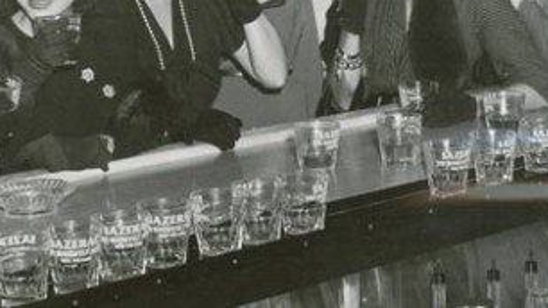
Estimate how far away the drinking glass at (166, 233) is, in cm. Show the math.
Endpoints: (166, 197), (166, 268)
True size: about 14.2 cm
Size in pixels = 268 - 197 = 71 px
Focal length: about 1330 px
Distance from the camera = focal length * true size / size in pixels = 1330 * 14.2 / 71 = 266.0 cm
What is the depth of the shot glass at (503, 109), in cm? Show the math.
Endpoints: (478, 109), (523, 109)
True size: about 12.2 cm
Size in pixels = 523 - 478 = 45 px
Distance from the camera = focal length * true size / size in pixels = 1330 * 12.2 / 45 = 360.6 cm
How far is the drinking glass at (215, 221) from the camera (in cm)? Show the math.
Endpoints: (215, 186), (215, 256)
True size: about 14.4 cm
Size in pixels = 256 - 186 = 70 px
Distance from the camera = focal length * true size / size in pixels = 1330 * 14.4 / 70 = 273.6 cm
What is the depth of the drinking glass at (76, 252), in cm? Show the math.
Endpoints: (73, 218), (73, 292)
True size: about 13.9 cm
Size in pixels = 292 - 218 = 74 px
Distance from the camera = focal length * true size / size in pixels = 1330 * 13.9 / 74 = 249.8 cm
